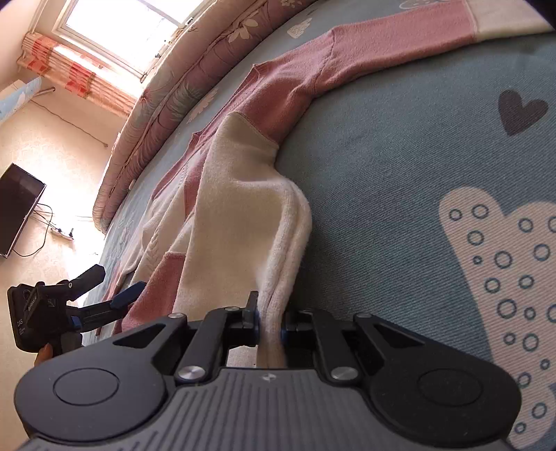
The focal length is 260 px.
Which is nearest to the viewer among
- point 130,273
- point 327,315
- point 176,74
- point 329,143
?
point 327,315

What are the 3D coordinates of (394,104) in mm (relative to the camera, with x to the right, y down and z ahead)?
(94, -101, 159)

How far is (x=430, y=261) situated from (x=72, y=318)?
0.346 meters

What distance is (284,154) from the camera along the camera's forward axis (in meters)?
0.237

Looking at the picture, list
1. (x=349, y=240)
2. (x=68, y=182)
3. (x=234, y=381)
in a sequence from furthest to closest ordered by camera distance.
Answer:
(x=68, y=182), (x=349, y=240), (x=234, y=381)

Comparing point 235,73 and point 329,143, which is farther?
point 235,73

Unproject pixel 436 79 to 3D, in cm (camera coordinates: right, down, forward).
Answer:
(12.4, -11.8, 13.5)

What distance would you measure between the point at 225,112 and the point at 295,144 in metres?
0.286

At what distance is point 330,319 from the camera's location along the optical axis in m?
0.091

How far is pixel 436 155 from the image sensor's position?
12.3cm

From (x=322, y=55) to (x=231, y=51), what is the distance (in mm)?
600

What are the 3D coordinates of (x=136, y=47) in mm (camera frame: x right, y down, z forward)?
(-1318, -1909, 1797)

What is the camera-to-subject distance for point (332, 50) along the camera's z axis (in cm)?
24.1

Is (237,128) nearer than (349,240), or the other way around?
(349,240)

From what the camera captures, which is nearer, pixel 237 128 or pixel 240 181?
pixel 240 181

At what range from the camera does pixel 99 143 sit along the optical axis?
2.173 metres

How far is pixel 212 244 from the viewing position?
0.171m

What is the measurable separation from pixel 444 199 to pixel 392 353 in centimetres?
9.4

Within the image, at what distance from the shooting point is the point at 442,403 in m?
0.039

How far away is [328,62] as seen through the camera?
23.1 centimetres

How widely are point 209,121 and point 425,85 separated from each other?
48.6 centimetres

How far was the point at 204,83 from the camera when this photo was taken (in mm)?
765

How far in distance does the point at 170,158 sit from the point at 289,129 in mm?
500
